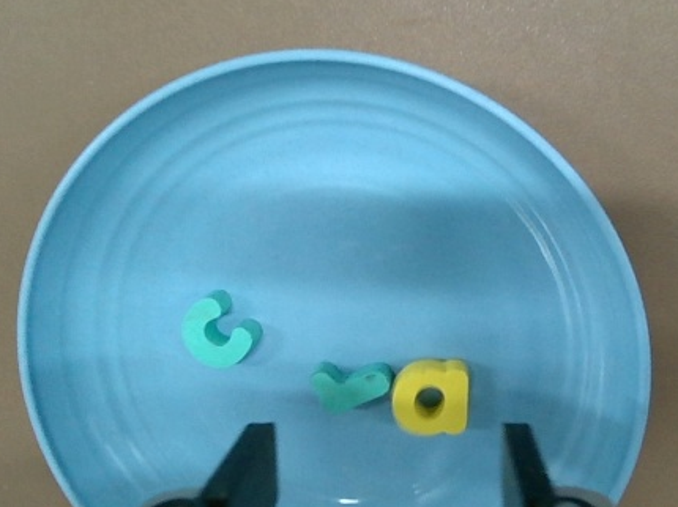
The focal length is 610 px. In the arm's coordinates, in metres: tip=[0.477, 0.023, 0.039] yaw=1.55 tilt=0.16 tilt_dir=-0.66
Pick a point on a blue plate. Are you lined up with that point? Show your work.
Blue plate: at (327, 181)
Where the gripper would land: (405, 386)
Offset right in the picture ≈ -0.025 m
Offset up in the picture ≈ 0.066 m
Picture right, in the arm's axes = (cos(yaw), sin(yaw)) = (cos(1.55), sin(1.55)) = (0.021, 1.000)
Picture up, in the arm's axes = (-sin(yaw), cos(yaw)) = (-1.000, 0.021)
Move = offset right × picture right + offset up × picture up = -0.025 × (0.021, 1.000) + 0.066 × (-1.000, 0.021) = (-0.067, -0.024) m
New position = tip + move = (0.477, 0.023) + (-0.067, -0.024) = (0.410, -0.001) m
Length of the move = √((-0.067)² + (-0.024)²) = 0.071 m
Lined up (within 0.02 m)? 0.071 ≥ 0.02, so no
